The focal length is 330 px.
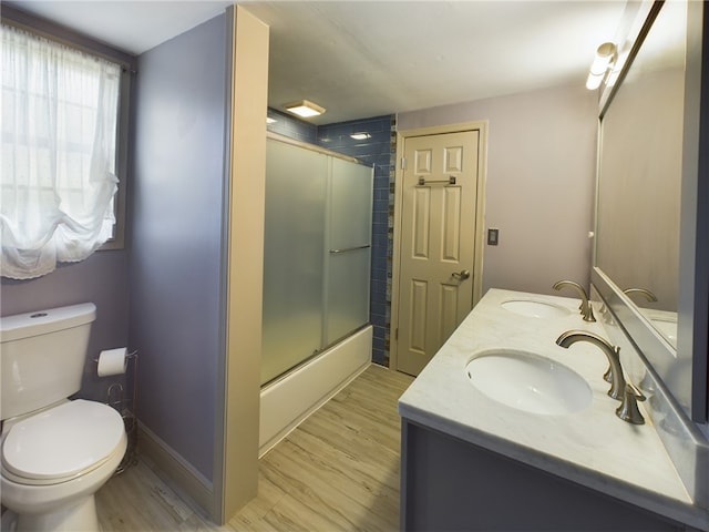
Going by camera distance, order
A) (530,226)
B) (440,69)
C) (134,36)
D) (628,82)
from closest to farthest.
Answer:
(628,82)
(134,36)
(440,69)
(530,226)

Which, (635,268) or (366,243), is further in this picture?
(366,243)

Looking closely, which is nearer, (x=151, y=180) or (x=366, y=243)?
(x=151, y=180)

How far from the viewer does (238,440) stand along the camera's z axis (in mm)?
1496

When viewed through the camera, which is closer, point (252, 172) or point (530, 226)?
point (252, 172)

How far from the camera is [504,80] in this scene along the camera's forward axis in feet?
6.89

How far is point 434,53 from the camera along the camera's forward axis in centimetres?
176

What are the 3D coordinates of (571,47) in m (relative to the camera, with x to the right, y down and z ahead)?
(1.09, -1.10, 1.67)

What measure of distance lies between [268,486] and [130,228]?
1571 mm

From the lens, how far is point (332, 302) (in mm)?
2541

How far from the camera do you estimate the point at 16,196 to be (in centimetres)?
146

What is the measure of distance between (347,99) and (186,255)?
167 cm

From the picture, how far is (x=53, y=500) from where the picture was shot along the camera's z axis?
1.14 m

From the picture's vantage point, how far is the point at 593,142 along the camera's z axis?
2098 mm

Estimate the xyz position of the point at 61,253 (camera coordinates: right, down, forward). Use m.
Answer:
(-1.43, -0.06, 1.62)

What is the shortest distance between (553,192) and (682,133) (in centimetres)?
171

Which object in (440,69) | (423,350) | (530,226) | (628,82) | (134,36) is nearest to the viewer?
(628,82)

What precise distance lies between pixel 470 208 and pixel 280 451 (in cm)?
209

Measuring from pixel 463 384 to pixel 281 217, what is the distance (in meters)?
1.39

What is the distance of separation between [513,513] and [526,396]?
45 cm

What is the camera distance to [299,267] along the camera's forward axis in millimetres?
2137

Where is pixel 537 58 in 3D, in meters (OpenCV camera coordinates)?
(0.99, -1.12, 1.80)

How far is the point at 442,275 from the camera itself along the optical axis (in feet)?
8.84
